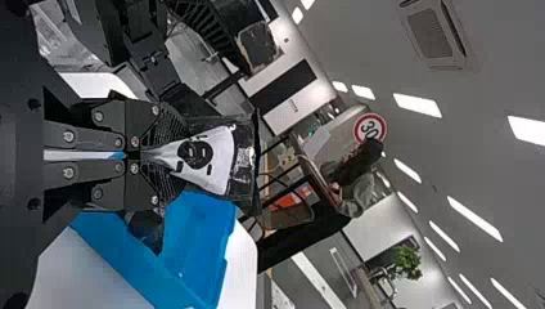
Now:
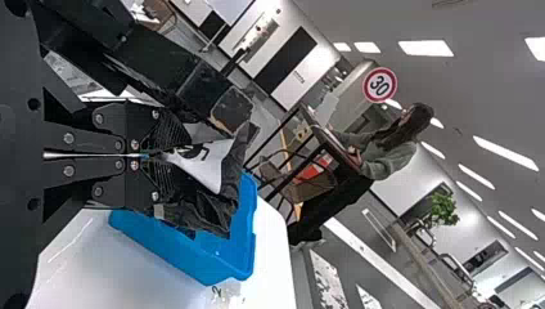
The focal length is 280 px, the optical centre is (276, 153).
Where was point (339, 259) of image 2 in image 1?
[300, 296]
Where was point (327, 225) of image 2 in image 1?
[294, 259]
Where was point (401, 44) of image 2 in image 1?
[395, 96]
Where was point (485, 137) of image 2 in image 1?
[458, 199]
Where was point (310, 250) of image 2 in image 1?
[272, 281]
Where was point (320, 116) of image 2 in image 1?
[309, 148]
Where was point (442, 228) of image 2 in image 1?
[404, 281]
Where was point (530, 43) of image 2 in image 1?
[511, 121]
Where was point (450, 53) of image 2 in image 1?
[439, 114]
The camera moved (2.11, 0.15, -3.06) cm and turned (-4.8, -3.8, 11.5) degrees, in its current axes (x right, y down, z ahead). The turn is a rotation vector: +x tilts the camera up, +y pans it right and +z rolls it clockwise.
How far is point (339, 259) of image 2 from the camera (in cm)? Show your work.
Match in image 1: (300, 296)
Lens distortion: small
With the camera's turn undone = (300, 296) rotated by (4.8, 3.8, -11.5) degrees = (343, 260)
Shift in x = 343 - 339 = 4 px, too small to triangulate
Depth by eye ≈ 319.1 cm
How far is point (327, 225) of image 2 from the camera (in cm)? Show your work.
Match in image 1: (294, 259)
Lens distortion: small
With the camera's turn undone = (294, 259) rotated by (4.8, 3.8, -11.5) degrees = (330, 227)
Shift in x = 330 - 327 = 3 px, too small to triangulate
Depth by eye ≈ 383.5 cm
